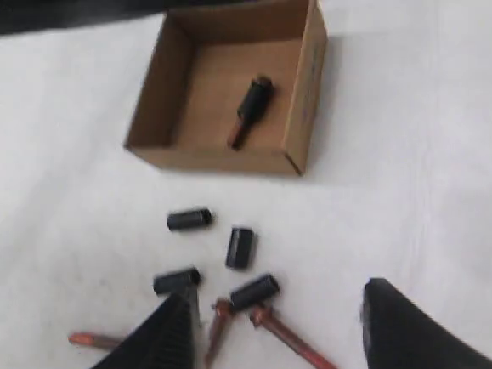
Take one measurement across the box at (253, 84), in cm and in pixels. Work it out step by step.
Real size ≈ 14.6 cm
Edge pixels: (145, 79), (319, 88)
Apparent size = sqrt((319 - 145)^2 + (88 - 79)^2) = 174 px
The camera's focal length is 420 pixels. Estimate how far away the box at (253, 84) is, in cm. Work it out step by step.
Distance = focal length * real size / apparent size = 420 * 14.6 / 174 = 35.2 cm
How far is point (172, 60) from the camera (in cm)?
37.6
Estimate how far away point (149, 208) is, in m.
0.361
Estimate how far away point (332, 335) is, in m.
0.286
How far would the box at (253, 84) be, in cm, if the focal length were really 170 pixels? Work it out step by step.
Distance = focal length * real size / apparent size = 170 * 14.6 / 174 = 14.3 cm
